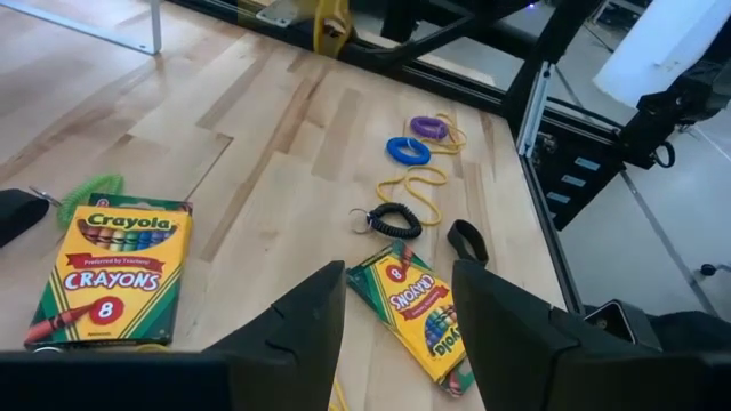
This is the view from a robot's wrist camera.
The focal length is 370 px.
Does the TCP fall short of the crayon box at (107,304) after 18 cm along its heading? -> no
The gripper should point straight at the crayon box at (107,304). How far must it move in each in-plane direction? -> To center the crayon box at (107,304) on the tool axis, the gripper moves 17 cm left and 7 cm down.
